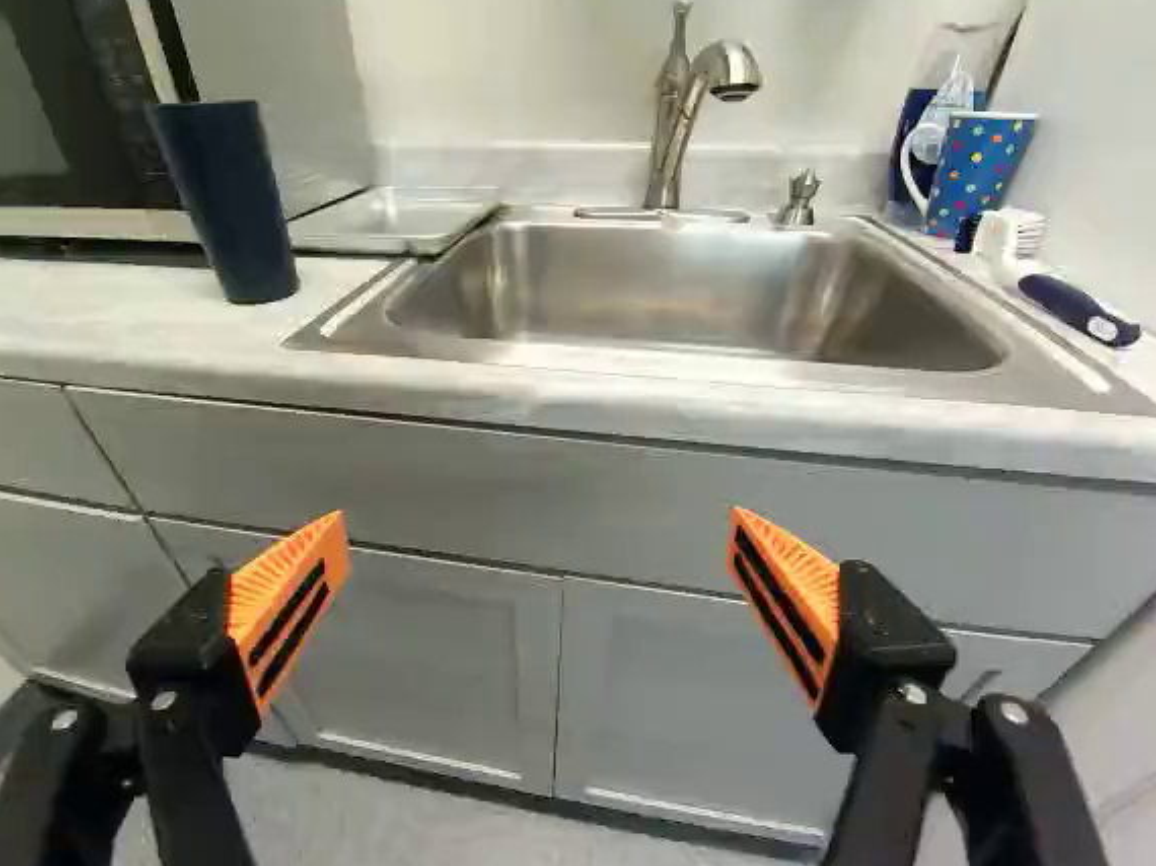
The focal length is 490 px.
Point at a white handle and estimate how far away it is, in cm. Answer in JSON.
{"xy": [927, 126], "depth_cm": 63.0}
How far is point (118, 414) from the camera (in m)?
0.45
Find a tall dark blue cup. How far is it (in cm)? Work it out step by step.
Position in the image: (215, 140)
Edge pixels: (188, 210), (276, 187)
Apparent size = sqrt((276 - 188)^2 + (210 - 187)^2) = 91 px
Actual size ≈ 7.8 cm
Depth = focal length * actual size / apparent size = 490 * 7.8 / 91 = 42.0 cm
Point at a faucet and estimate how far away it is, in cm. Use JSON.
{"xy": [725, 69], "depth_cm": 48.4}
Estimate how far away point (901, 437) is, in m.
0.33
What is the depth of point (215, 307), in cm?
47.7
